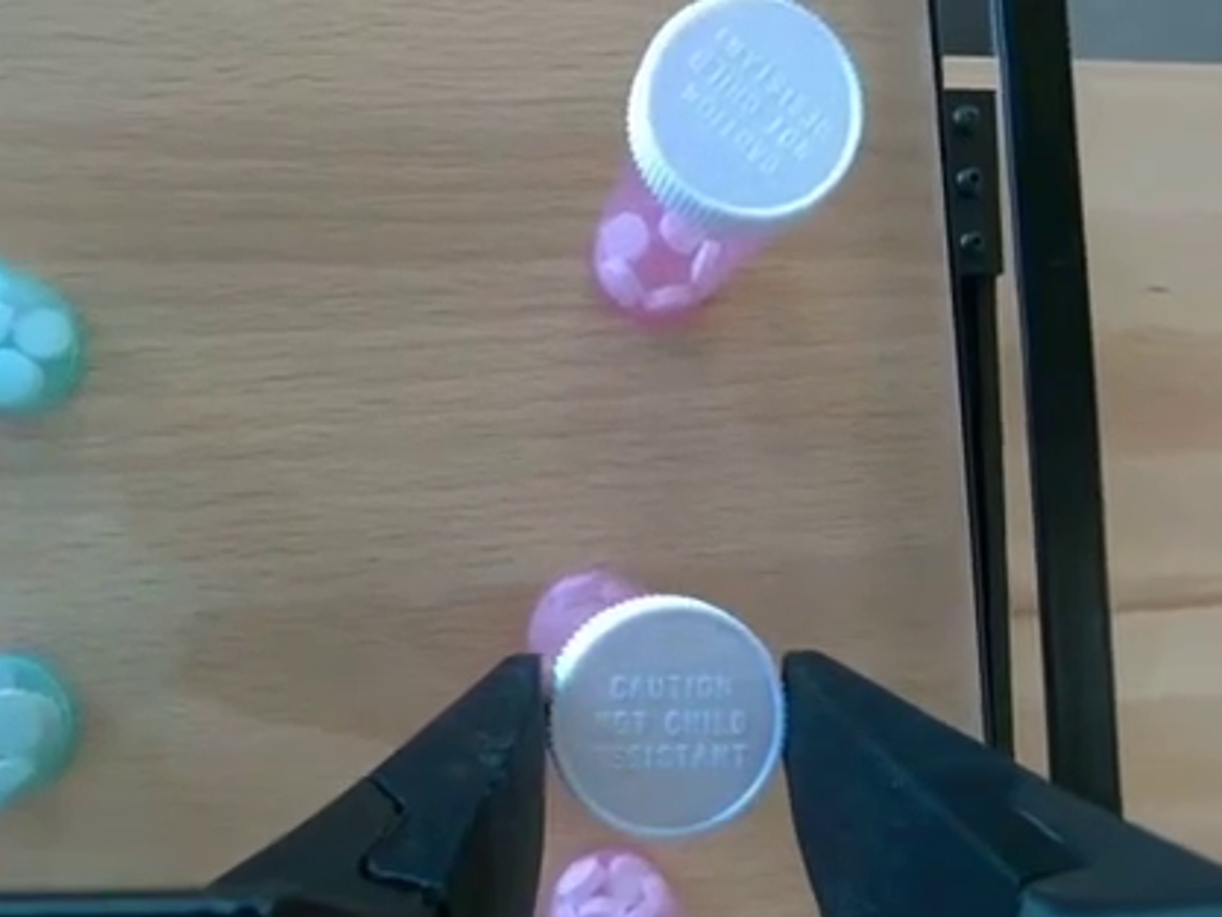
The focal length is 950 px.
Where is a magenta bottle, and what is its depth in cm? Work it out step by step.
Pixel: (663, 719)
Opposite edges: (642, 589), (687, 834)
Apparent size = √((687 - 642)² + (834 - 589)²) = 249 px
Real size ≈ 2.8 cm
Depth = focal length · real size / apparent size = 950 · 2.8 / 249 = 10.7 cm
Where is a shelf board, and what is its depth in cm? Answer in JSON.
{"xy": [279, 440], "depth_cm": 16.2}
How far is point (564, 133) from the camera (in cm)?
16.8
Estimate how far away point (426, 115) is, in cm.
16.5
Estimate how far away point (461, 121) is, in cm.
16.6
